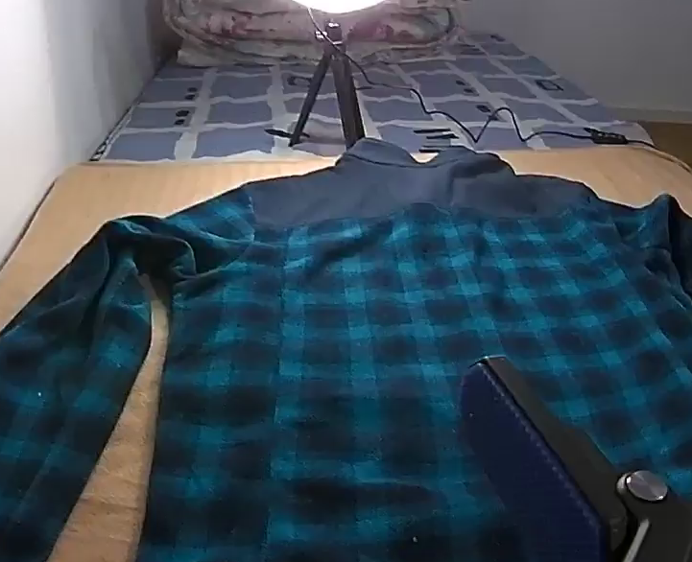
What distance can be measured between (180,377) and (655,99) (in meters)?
2.218

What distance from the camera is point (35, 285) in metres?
0.540

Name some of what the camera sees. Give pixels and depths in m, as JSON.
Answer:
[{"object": "blue patterned sheet", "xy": [476, 82], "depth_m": 1.240}, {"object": "tan blanket", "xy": [111, 552], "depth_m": 0.329}]

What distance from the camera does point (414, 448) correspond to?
1.328 feet

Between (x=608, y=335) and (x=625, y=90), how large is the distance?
185.8 centimetres

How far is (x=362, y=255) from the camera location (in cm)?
62.5

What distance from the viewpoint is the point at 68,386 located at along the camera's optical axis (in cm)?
43.2

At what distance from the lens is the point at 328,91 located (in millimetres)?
1136

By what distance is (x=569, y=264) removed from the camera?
60.9 centimetres

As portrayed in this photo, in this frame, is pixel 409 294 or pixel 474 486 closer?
pixel 474 486

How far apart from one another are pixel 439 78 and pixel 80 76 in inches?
30.59

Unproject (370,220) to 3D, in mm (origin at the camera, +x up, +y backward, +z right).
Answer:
(70, -680, 29)

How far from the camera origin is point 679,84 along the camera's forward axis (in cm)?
200.5

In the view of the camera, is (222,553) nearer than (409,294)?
Yes

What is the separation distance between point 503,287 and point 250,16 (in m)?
1.026

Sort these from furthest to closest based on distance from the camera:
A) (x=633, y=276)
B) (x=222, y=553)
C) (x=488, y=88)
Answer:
1. (x=488, y=88)
2. (x=633, y=276)
3. (x=222, y=553)

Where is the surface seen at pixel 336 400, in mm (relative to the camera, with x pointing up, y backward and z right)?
(-90, -441, -5)

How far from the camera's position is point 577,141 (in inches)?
37.84
